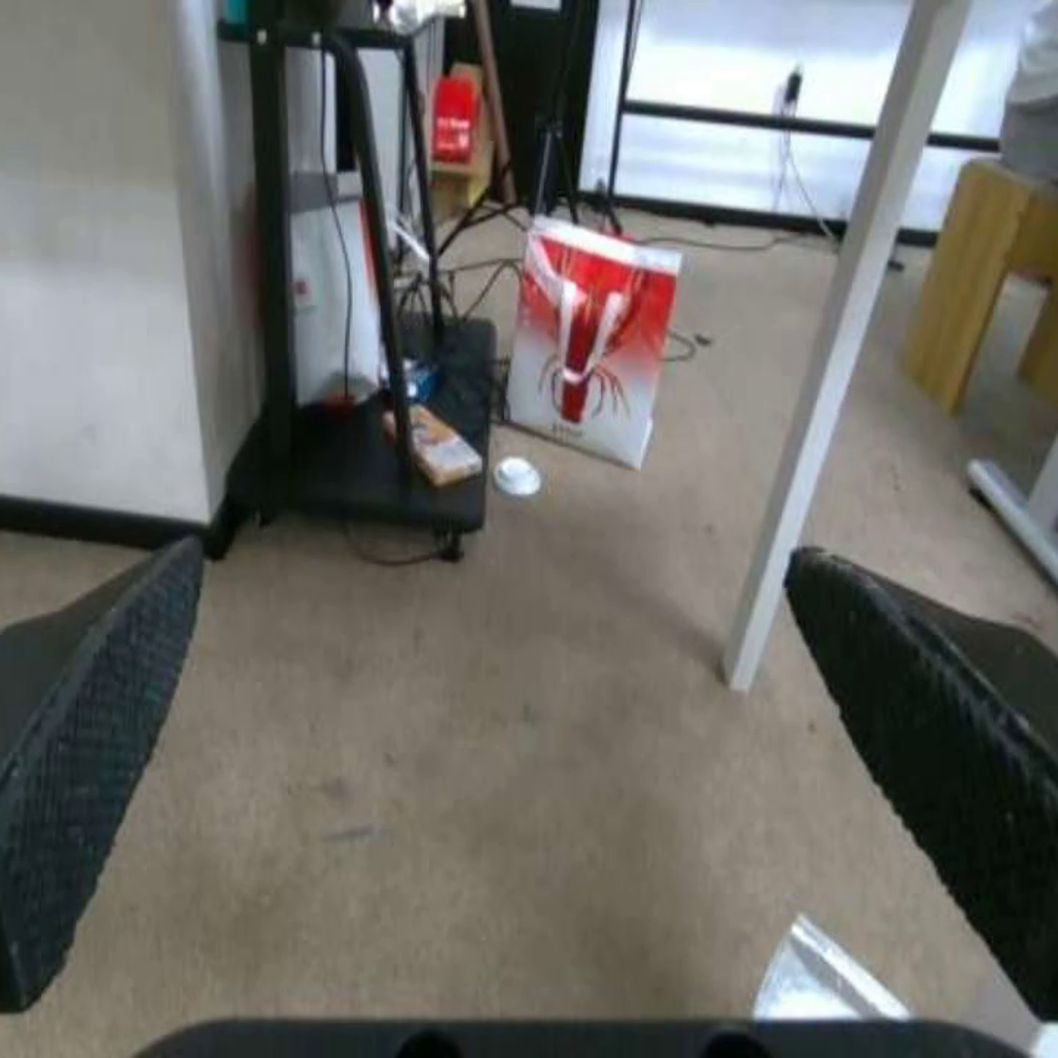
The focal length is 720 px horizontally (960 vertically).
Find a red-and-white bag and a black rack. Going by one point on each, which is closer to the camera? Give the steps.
Red-and-white bag: at (598, 291), depth: about 132.5 cm
Black rack: at (313, 460), depth: about 120.3 cm
Depths: 120.3 < 132.5
Closer: black rack
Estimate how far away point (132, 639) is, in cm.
8.8
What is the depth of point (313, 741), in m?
0.89
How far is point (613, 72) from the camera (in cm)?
264.3
